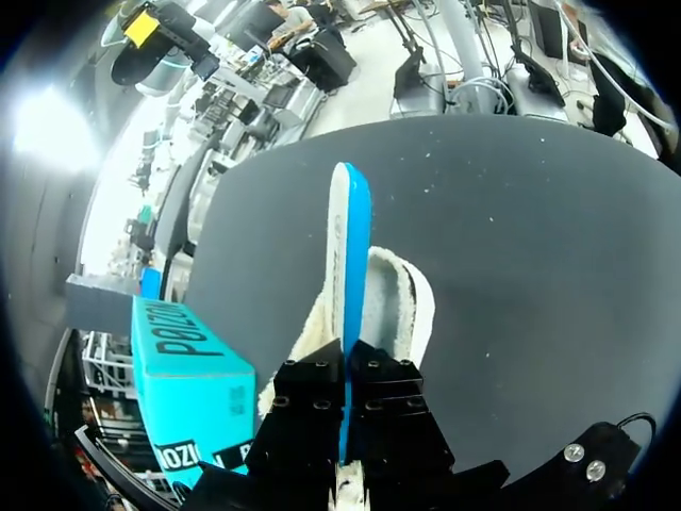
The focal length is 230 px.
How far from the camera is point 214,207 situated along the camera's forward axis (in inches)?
19.49

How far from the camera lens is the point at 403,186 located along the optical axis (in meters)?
0.203

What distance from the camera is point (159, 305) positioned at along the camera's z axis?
0.380 metres

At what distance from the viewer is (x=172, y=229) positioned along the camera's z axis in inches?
34.29

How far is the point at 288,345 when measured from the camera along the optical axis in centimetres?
24.0

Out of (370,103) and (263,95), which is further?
(263,95)

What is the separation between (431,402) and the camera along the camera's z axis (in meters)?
0.145

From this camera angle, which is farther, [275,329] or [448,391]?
[275,329]

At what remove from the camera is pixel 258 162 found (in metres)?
0.406

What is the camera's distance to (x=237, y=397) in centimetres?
23.4

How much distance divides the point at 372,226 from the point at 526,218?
0.463 ft

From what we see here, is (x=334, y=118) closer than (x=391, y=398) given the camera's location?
No

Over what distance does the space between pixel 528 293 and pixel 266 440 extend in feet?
0.582

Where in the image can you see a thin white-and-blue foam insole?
(348,245)

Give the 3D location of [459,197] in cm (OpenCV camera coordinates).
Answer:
(9.6, -5.6, 17.1)

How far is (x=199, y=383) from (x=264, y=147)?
218.8 centimetres

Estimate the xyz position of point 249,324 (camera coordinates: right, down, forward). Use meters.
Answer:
(-0.139, 0.088, 0.291)

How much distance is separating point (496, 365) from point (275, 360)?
23.7 centimetres
